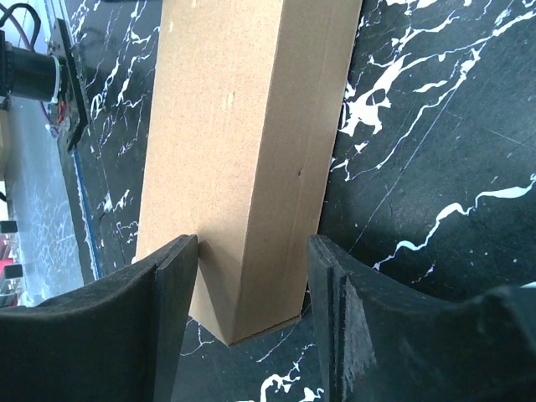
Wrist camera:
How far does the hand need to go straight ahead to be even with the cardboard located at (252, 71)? 0.040 m more.
